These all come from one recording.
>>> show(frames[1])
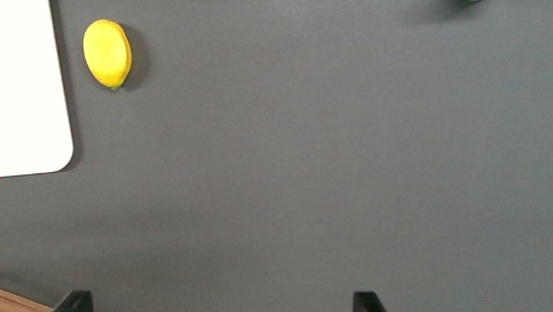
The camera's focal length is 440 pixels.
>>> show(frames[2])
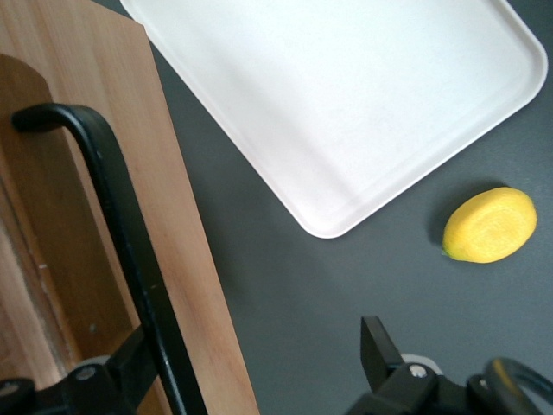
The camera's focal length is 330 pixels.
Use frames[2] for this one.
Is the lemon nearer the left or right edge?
right
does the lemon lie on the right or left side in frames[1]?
left
